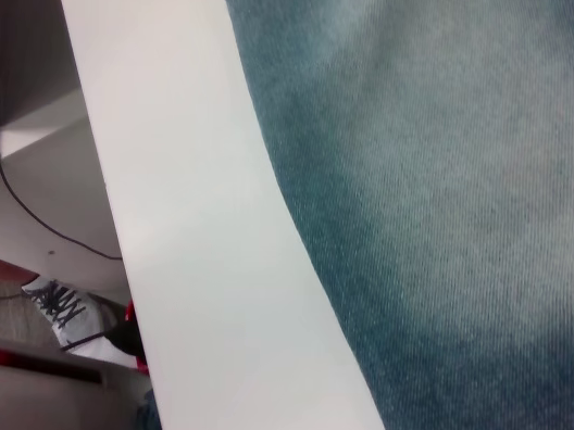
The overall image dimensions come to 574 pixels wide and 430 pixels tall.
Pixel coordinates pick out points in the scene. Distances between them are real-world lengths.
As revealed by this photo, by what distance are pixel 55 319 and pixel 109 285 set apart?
0.45m

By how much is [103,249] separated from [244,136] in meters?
0.61

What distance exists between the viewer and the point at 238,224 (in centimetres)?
26.2

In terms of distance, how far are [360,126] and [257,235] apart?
0.06 metres

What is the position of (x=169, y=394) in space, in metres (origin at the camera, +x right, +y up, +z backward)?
(-0.044, -0.068, -0.249)

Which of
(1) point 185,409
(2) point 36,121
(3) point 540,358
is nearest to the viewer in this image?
(3) point 540,358

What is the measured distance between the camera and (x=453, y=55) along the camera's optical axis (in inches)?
9.51

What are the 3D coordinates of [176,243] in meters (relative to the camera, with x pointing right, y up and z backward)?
(-0.045, -0.012, -0.271)

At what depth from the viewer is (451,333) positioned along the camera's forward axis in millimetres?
207

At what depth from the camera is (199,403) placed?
0.794 ft

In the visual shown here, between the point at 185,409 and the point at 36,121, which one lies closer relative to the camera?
the point at 185,409

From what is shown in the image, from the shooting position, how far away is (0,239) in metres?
0.74

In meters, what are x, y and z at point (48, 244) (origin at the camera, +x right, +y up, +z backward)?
(-0.282, -0.036, -0.790)

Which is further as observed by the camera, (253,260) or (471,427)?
(253,260)

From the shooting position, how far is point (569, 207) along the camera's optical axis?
0.21 m

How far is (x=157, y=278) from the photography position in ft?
0.89

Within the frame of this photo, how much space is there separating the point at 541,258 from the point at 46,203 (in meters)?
0.61

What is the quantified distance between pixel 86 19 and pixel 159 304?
0.17 metres

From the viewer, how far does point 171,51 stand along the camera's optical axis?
31.2 cm

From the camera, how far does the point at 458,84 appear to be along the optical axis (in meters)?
0.24

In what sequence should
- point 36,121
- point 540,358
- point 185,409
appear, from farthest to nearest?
point 36,121
point 185,409
point 540,358

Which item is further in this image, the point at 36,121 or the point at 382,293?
the point at 36,121

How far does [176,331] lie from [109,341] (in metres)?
0.55
